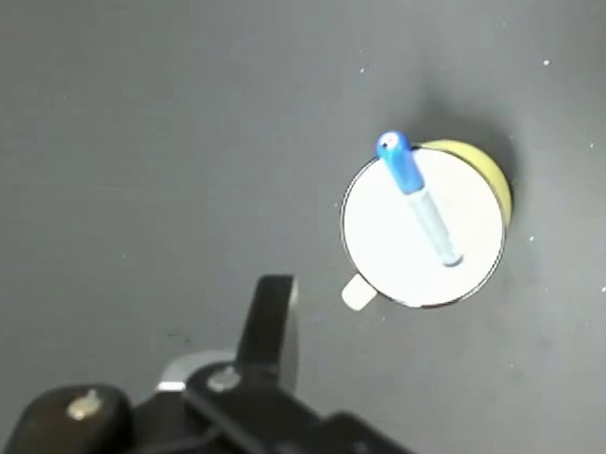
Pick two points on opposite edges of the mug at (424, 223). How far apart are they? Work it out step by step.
True size ≈ 9.9 cm
Edge pixels: (340, 225), (509, 223)
Size in the image = √((509 - 340)² + (225 - 223)²) = 169 px
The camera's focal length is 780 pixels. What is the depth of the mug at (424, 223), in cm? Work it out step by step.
Depth = focal length × true size / size in the image = 780 × 9.9 / 169 = 45.7 cm
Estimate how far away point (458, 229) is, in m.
0.448
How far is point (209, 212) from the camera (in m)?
0.585
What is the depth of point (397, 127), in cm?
53.4
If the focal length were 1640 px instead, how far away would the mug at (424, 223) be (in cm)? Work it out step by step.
Depth = focal length × true size / size in the image = 1640 × 9.9 / 169 = 96.1 cm
